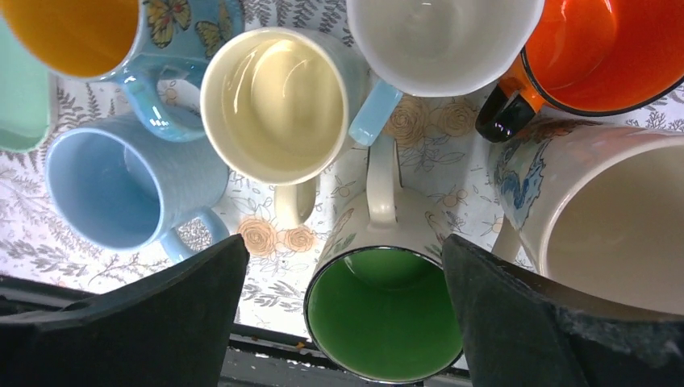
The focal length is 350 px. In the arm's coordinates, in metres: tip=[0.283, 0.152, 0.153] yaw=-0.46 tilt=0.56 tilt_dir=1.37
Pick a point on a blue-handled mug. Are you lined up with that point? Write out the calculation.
Blue-handled mug: at (112, 54)
Going straight down, the gripper lands at: (360, 197)
Gap right in the picture ~ -0.162 m
Gap up in the picture ~ 0.082 m
Picture right, in the arm's axes = (cos(yaw), sin(yaw)) = (cos(-0.46), sin(-0.46)) = (0.896, -0.444)
Picture up, in the arm's axes = (-sin(yaw), cos(yaw)) = (0.444, 0.896)
Move = gap right * picture right + gap up * picture up = -0.162 * (0.896, -0.444) + 0.082 * (0.444, 0.896) = (-0.109, 0.145) m
Goal = tip + move = (0.283, 0.152) + (-0.109, 0.145) = (0.174, 0.297) m
Length of the move = sqrt((-0.109)**2 + 0.145**2) = 0.181 m
Lined up (within 0.02 m)? 0.181 >= 0.02, so no
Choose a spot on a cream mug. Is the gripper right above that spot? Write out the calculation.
Cream mug: at (285, 81)
Going straight down, the gripper lands at: (360, 197)
Gap right in the picture ~ -0.071 m
Gap up in the picture ~ 0.064 m
Picture right, in the arm's axes = (cos(yaw), sin(yaw)) = (cos(-0.46), sin(-0.46)) = (0.896, -0.444)
Picture up, in the arm's axes = (-sin(yaw), cos(yaw)) = (0.444, 0.896)
Move = gap right * picture right + gap up * picture up = -0.071 * (0.896, -0.444) + 0.064 * (0.444, 0.896) = (-0.035, 0.089) m
Goal = tip + move = (0.283, 0.152) + (-0.035, 0.089) = (0.248, 0.241) m
Length of the move = sqrt((-0.035)**2 + 0.089**2) = 0.096 m
Lined up (within 0.02 m)? 0.096 >= 0.02, so no
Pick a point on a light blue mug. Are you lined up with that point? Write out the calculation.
Light blue mug: at (134, 183)
Going straight down, the gripper lands at: (360, 197)
Gap right in the picture ~ -0.217 m
Gap up in the picture ~ -0.023 m, after correcting for the viewing angle (in raw pixels, the point is above the landing spot)
Picture right, in the arm's axes = (cos(yaw), sin(yaw)) = (cos(-0.46), sin(-0.46)) = (0.896, -0.444)
Picture up, in the arm's axes = (-sin(yaw), cos(yaw)) = (0.444, 0.896)
Move = gap right * picture right + gap up * picture up = -0.217 * (0.896, -0.444) + (-0.023) * (0.444, 0.896) = (-0.205, 0.076) m
Goal = tip + move = (0.283, 0.152) + (-0.205, 0.076) = (0.078, 0.228) m
Length of the move = sqrt((-0.205)**2 + 0.076**2) = 0.219 m
Lined up (within 0.02 m)? 0.219 >= 0.02, so no
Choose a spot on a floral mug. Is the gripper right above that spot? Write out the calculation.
Floral mug: at (378, 312)
Going straight down, the gripper lands at: (360, 197)
Gap right in the picture ~ 0.010 m
Gap up in the picture ~ -0.108 m
Picture right, in the arm's axes = (cos(yaw), sin(yaw)) = (cos(-0.46), sin(-0.46)) = (0.896, -0.444)
Picture up, in the arm's axes = (-sin(yaw), cos(yaw)) = (0.444, 0.896)
Move = gap right * picture right + gap up * picture up = 0.010 * (0.896, -0.444) + (-0.108) * (0.444, 0.896) = (-0.039, -0.101) m
Goal = tip + move = (0.283, 0.152) + (-0.039, -0.101) = (0.244, 0.051) m
Length of the move = sqrt((-0.039)**2 + (-0.101)**2) = 0.108 m
Lined up (within 0.02 m)? 0.108 >= 0.02, so no
